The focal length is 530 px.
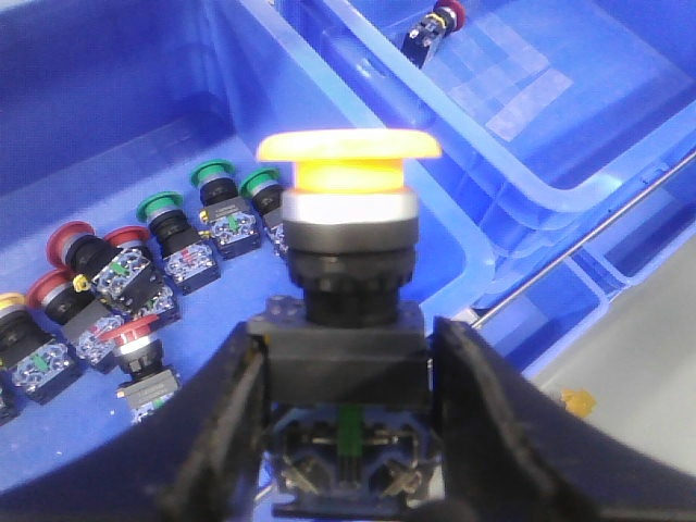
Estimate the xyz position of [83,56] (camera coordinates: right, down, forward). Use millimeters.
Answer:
(-194, -132, 393)

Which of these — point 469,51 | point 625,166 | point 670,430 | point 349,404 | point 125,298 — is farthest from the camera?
point 670,430

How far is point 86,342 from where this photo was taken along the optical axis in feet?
1.23

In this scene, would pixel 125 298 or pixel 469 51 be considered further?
pixel 469 51

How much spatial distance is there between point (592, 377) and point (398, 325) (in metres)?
1.33

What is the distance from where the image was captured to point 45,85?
15.43 inches

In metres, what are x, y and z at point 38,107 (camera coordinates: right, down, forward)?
(-0.232, -0.097, 0.402)

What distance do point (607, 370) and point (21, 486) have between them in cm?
141.5

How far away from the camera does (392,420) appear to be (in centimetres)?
10.7

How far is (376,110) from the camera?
1.232ft

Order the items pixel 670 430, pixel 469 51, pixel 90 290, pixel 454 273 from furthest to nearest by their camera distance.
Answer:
1. pixel 670 430
2. pixel 469 51
3. pixel 90 290
4. pixel 454 273

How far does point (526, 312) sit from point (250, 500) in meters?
1.06

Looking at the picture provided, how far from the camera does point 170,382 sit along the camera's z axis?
354 millimetres

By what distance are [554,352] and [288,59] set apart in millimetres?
714

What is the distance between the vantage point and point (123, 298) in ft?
1.19

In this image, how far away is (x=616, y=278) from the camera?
0.95m

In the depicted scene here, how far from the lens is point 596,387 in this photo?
1.26 metres

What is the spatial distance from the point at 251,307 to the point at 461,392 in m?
0.35

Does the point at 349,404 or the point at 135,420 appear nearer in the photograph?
the point at 349,404

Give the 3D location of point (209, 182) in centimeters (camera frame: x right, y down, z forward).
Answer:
(-11.5, -4.5, 44.1)

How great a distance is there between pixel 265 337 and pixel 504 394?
0.05 metres

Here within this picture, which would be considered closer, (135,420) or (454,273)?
(454,273)

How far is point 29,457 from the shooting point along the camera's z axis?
0.36 metres
